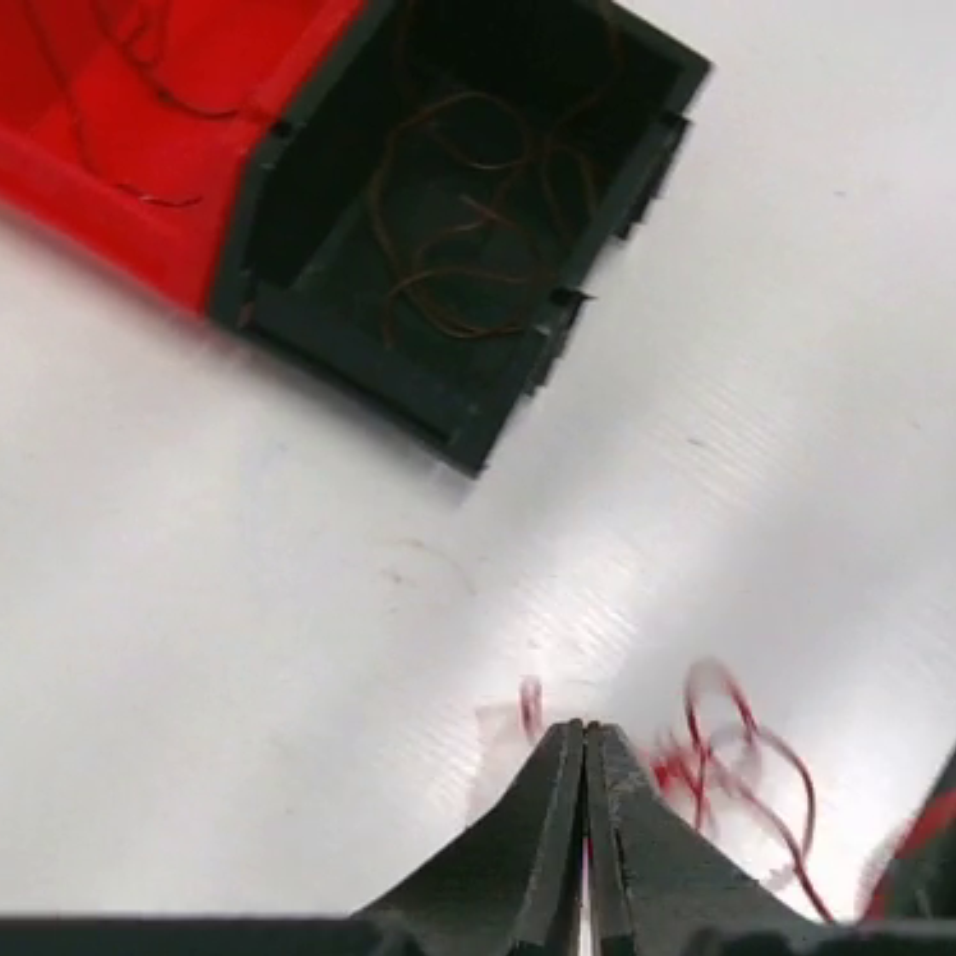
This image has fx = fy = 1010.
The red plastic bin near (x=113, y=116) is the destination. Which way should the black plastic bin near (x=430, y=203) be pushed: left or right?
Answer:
left
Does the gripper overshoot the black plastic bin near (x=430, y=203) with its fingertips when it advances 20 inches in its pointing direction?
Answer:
Yep.
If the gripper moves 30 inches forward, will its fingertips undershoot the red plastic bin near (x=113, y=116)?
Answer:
Nope.
